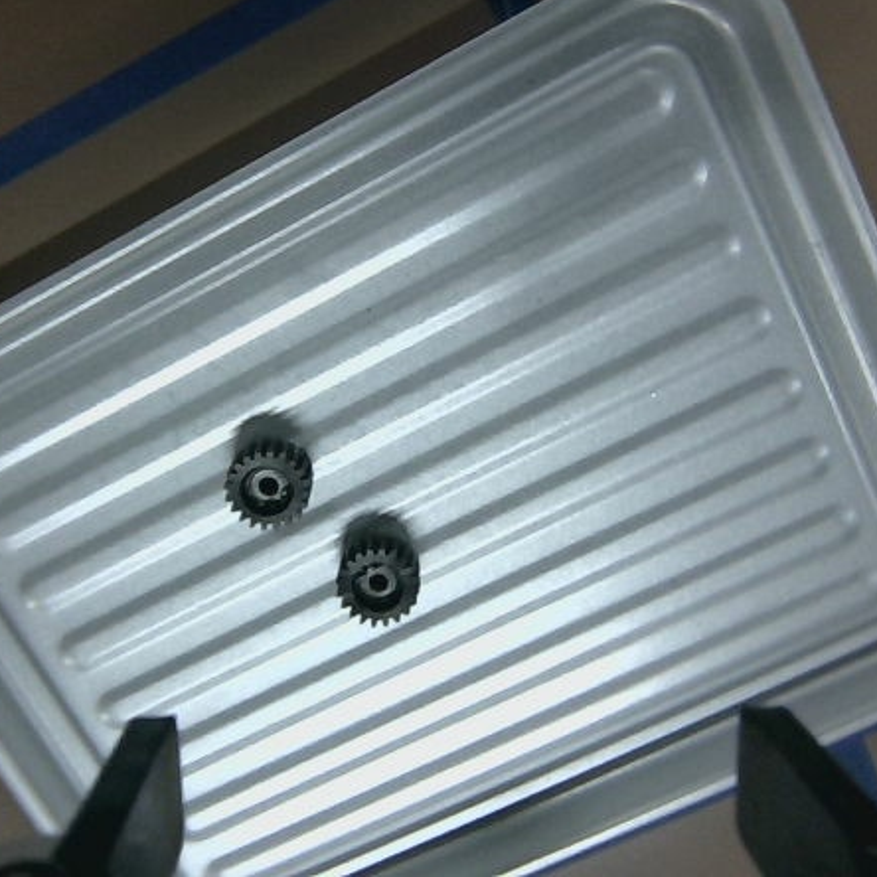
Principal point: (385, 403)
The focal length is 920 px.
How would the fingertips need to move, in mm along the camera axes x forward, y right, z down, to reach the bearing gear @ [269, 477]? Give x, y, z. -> 72, -41, -39
